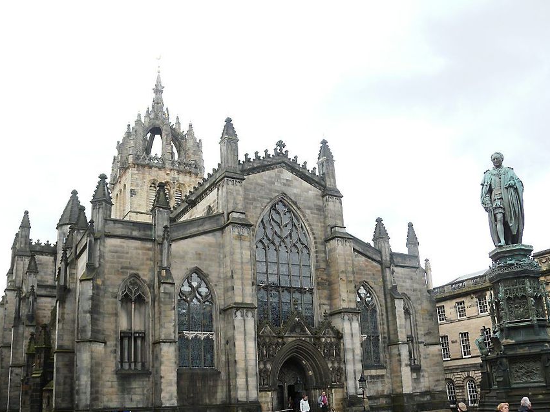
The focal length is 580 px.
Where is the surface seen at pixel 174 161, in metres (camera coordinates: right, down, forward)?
(-8.96, -3.99, 51.48)

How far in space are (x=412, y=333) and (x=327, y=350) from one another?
6716 mm

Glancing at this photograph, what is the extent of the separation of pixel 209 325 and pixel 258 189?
305 inches

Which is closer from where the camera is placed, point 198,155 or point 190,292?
point 190,292

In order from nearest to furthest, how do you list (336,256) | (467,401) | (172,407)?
1. (172,407)
2. (336,256)
3. (467,401)

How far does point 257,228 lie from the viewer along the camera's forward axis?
99.9 ft

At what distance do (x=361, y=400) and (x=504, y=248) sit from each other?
1702 cm

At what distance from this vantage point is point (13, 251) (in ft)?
142

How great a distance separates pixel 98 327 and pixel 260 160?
12.3 meters

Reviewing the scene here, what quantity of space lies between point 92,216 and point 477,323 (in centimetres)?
3334

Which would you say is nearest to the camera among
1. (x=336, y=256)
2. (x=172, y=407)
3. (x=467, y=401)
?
(x=172, y=407)

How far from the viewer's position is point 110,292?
83.2 ft

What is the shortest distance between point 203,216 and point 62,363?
10205mm

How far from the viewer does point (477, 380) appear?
150 feet

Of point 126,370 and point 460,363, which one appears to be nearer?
point 126,370

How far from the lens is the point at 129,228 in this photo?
26.5 m

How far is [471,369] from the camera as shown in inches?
1838

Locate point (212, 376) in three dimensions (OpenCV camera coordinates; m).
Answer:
(-2.88, 7.81, 26.58)

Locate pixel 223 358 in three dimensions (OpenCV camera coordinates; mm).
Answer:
(-2387, 7113, 27103)

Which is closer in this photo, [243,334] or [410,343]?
[243,334]

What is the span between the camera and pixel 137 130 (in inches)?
1984

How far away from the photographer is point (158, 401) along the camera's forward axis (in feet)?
80.7

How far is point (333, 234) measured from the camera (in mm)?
31778
